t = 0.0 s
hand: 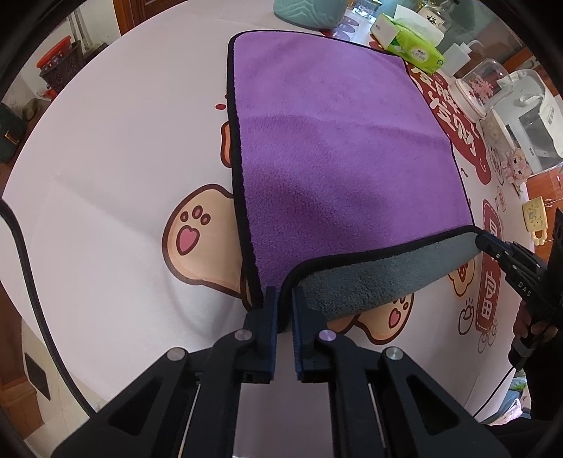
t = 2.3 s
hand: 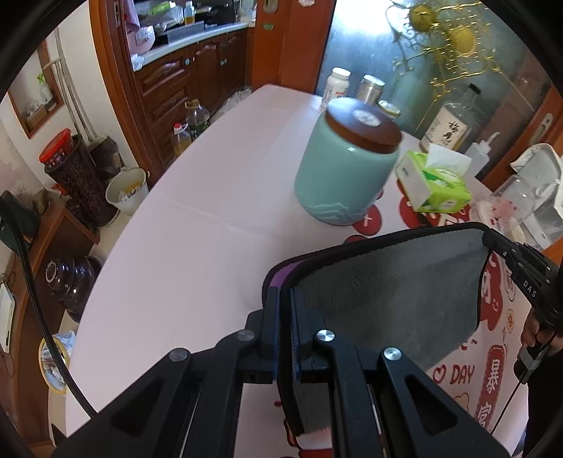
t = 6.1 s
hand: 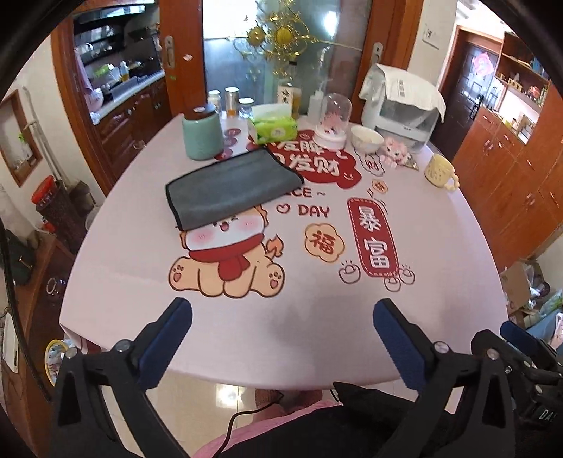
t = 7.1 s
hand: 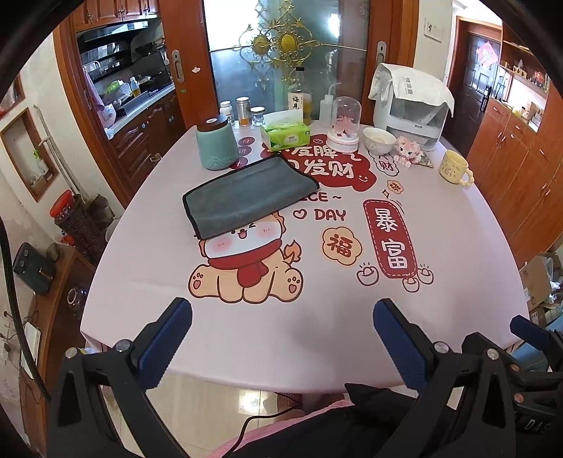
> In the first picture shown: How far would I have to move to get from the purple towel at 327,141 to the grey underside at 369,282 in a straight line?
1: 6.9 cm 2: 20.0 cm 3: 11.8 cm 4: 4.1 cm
3
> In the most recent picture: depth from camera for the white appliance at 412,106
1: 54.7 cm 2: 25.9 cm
1
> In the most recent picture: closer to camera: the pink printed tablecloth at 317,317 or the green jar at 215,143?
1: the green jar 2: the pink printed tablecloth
2
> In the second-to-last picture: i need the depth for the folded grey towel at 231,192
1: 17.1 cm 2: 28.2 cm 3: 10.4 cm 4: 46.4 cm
4
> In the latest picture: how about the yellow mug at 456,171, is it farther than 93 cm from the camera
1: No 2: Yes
1
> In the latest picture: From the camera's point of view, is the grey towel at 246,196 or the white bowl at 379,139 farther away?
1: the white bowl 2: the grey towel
1
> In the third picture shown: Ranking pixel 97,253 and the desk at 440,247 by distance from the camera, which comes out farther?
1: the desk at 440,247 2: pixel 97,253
1
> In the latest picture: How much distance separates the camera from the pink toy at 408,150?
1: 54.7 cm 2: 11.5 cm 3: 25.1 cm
1
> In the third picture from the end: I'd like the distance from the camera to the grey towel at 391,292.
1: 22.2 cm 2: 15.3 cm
2
